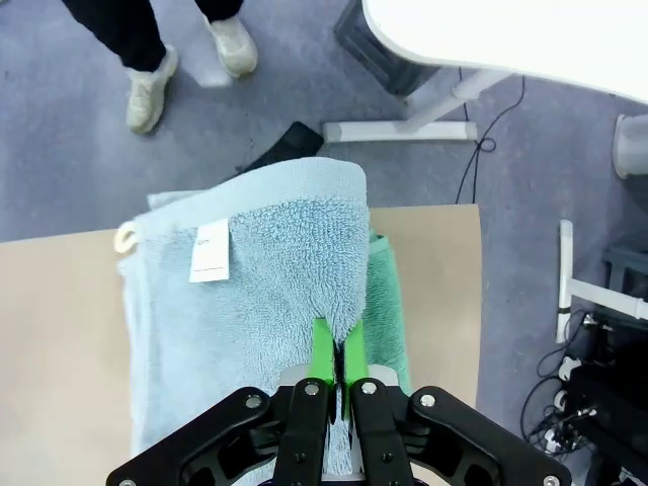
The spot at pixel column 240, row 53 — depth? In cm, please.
Along the camera's viewing axis, the spot at pixel column 240, row 53 is 98.7 cm out.
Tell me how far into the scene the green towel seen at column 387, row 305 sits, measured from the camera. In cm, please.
In this image, the depth of the green towel seen at column 387, row 305 is roughly 23.8 cm.
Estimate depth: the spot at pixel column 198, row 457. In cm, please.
From the lens, the spot at pixel column 198, row 457 is about 8.1 cm away.
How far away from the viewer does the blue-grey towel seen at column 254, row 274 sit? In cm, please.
The photo places the blue-grey towel seen at column 254, row 274 at a depth of 15.1 cm.
